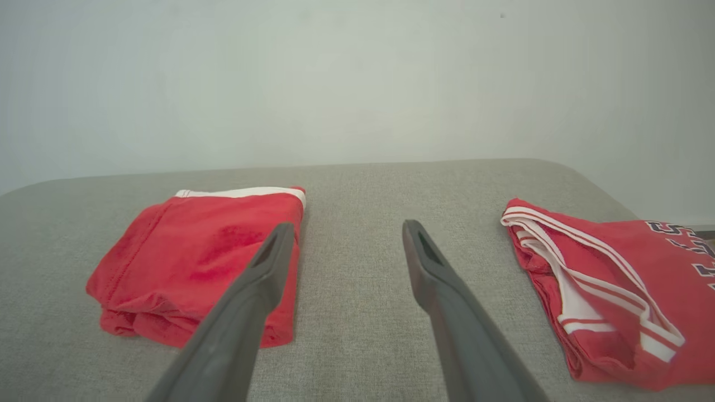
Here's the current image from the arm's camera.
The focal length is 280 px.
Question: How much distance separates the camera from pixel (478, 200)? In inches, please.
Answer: about 13.5 in

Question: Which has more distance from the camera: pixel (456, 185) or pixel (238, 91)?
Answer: pixel (238, 91)

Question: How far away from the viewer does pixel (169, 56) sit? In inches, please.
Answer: about 20.5 in

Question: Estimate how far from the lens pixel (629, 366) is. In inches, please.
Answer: about 6.1 in

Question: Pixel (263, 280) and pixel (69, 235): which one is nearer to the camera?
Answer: pixel (263, 280)

